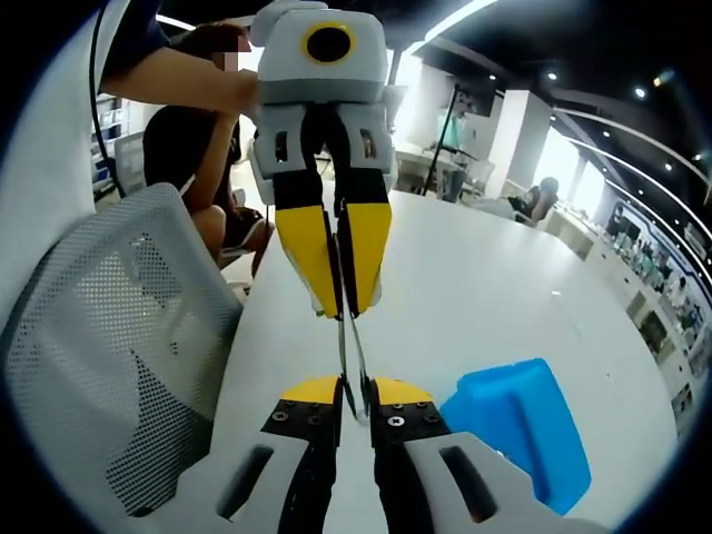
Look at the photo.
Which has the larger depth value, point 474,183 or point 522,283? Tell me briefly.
Between point 522,283 and point 474,183, the one that lies farther from the camera is point 474,183.
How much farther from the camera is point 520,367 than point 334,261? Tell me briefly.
Subtracting the depth of point 334,261 from that of point 520,367 gives 0.071 m.
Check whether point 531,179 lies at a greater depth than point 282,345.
yes
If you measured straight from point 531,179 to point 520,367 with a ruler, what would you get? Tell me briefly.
Point 531,179 and point 520,367 are 4.495 m apart.
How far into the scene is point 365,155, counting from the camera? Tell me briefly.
The z-distance from the camera to point 365,155 is 0.112 m.
